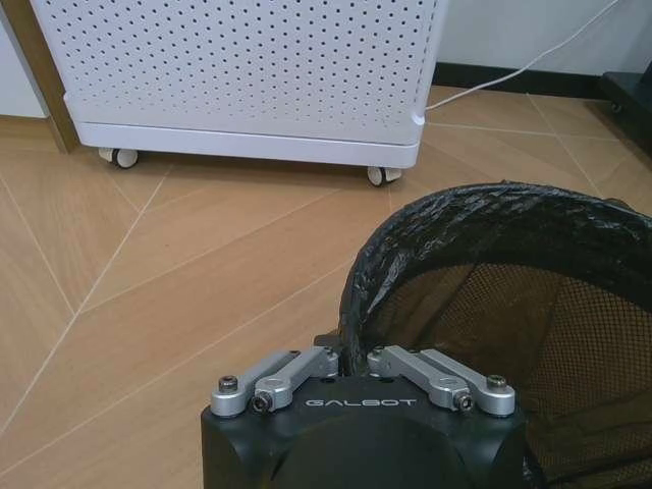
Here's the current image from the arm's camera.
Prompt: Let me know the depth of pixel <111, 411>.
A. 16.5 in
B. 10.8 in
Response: A

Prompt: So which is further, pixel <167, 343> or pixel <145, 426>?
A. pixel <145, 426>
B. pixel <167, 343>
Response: B

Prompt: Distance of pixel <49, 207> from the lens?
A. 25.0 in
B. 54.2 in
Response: A

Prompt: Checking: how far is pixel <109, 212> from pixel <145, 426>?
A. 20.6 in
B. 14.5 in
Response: B

